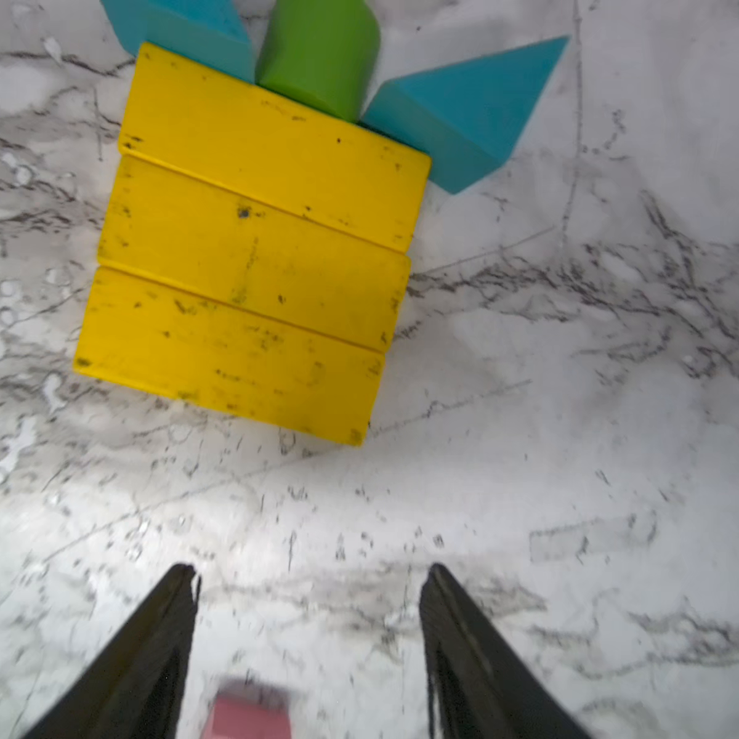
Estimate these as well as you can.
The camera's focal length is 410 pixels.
(1) After a pan to centre the yellow bars seen at column 247, row 257 that goes twice as far as needed, on which side of centre does the yellow bars seen at column 247, row 257 end up, left or right?
Solution: Right
(2) Someone facing the camera is told to glance toward the loose pink bar seen at column 250, row 712. With 12 o'clock straight ahead, should they glance nearer 3 o'clock or 9 o'clock?
Solution: 3 o'clock
